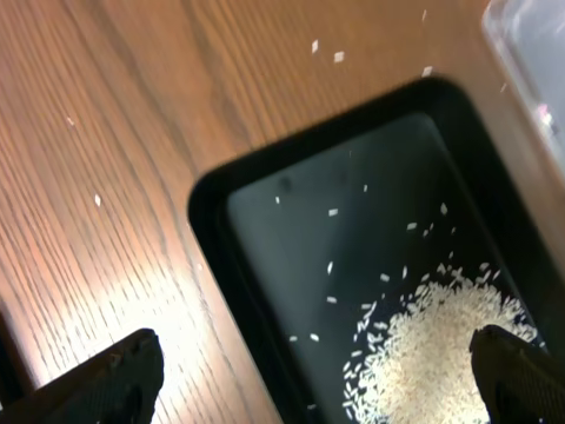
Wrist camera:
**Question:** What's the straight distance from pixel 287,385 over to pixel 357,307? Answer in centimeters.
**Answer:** 6.6 cm

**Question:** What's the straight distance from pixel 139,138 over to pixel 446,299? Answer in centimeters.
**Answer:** 23.2 cm

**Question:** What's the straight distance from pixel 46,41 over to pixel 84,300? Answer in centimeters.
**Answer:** 17.4 cm

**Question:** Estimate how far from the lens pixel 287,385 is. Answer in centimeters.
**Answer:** It's about 24.4 cm away.

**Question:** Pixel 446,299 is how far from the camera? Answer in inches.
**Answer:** Estimated at 9.8 in.

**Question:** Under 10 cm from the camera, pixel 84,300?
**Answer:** Nope

